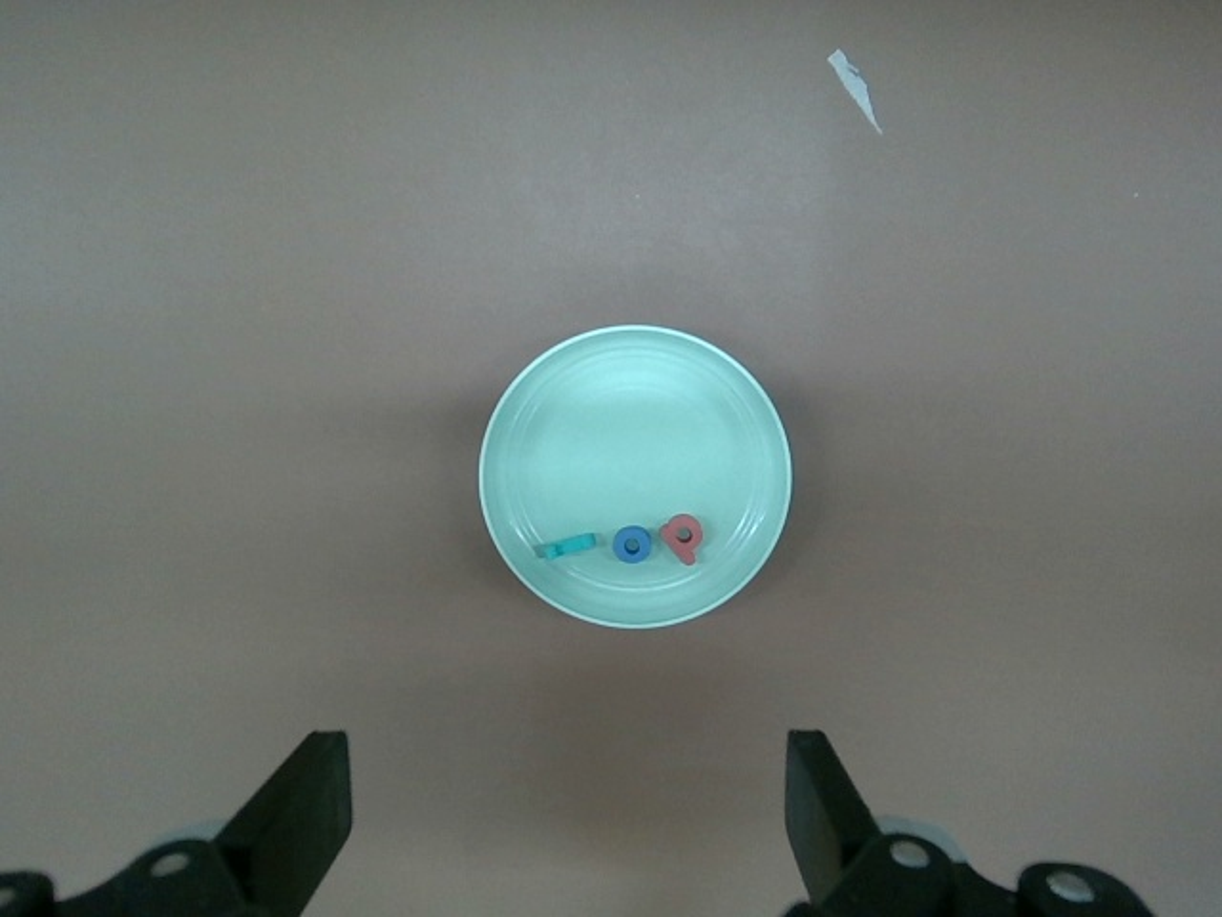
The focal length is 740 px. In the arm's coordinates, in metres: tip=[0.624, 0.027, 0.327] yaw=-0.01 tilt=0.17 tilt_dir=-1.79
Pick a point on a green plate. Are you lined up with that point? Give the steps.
Green plate: at (634, 425)
Spot straight below the gripper: (618, 433)
Offset right in the picture ≈ 0.010 m
Offset up in the picture ≈ 0.005 m
Picture right, in the arm's axes = (cos(yaw), sin(yaw)) = (cos(-0.01), sin(-0.01)) = (1.000, -0.010)
Picture up, in the arm's axes = (-sin(yaw), cos(yaw)) = (0.010, 1.000)
Move = offset right × picture right + offset up × picture up = 0.010 × (1.000, -0.010) + 0.005 × (0.010, 1.000) = (0.010, 0.005) m
Target = tip + move = (0.624, 0.027) + (0.010, 0.005) = (0.634, 0.032) m
Length of the move = √(0.010² + 0.005²) = 0.011 m
Lined up (within 0.02 m)? 0.011 < 0.02, so yes
